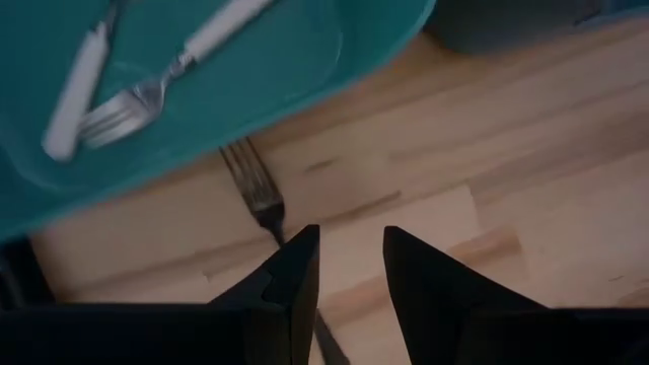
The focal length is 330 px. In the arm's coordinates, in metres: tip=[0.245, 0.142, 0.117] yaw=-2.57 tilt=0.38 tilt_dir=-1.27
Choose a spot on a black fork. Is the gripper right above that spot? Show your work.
Black fork: at (256, 193)
Going straight down, the gripper lands at: (322, 215)
Gap right in the image: about -0.047 m
Gap up in the image: about 0.016 m
Image right, in the arm's axes = (cos(yaw), sin(yaw)) = (cos(-2.57), sin(-2.57)) = (-0.841, -0.541)
Image up, in the arm's axes = (-sin(yaw), cos(yaw)) = (0.541, -0.841)
Move = gap right * image right + gap up * image up = -0.047 * (-0.841, -0.541) + 0.016 * (0.541, -0.841) = (0.048, 0.012) m
New position = tip + move = (0.245, 0.142) + (0.048, 0.012) = (0.293, 0.154) m
Distance to move = sqrt(0.048^2 + 0.012^2) = 0.049 m
Lined up (within 0.02 m)? 0.049 >= 0.02, so no
